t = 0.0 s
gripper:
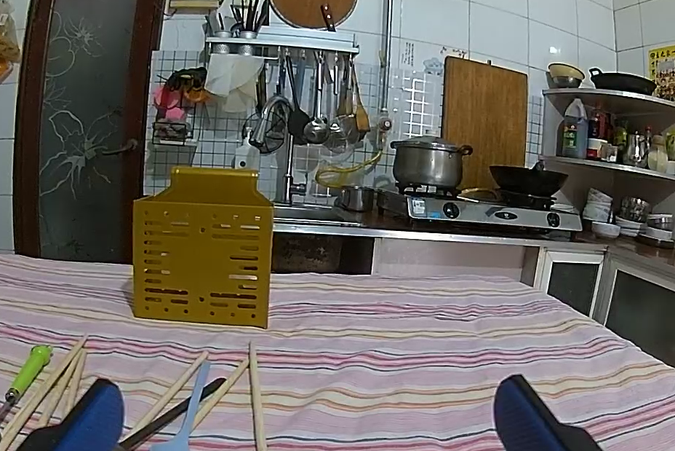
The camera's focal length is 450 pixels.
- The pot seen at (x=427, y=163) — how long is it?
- Around 23.4 cm.
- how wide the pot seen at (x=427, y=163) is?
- Around 16.0 cm.
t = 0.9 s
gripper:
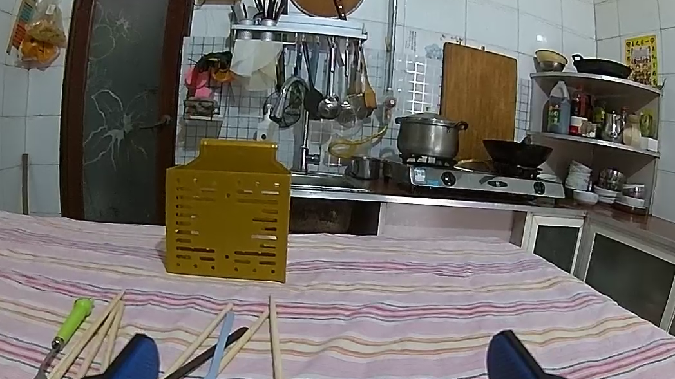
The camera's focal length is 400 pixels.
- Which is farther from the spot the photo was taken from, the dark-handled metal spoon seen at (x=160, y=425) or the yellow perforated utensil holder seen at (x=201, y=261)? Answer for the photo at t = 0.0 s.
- The yellow perforated utensil holder.
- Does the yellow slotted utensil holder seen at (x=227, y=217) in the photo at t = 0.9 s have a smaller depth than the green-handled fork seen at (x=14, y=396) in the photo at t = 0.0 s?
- No.
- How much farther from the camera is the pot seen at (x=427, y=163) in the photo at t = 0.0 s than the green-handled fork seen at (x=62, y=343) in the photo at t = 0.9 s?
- 115.0 cm.
